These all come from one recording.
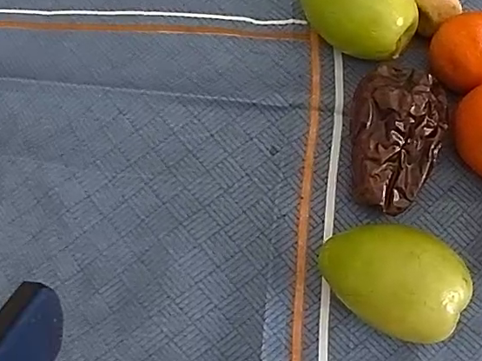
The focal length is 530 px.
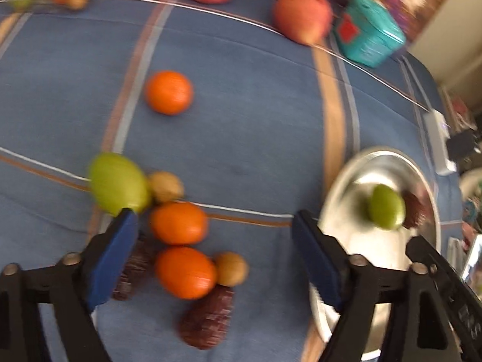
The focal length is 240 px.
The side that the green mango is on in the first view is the right.
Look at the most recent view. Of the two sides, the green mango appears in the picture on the left.
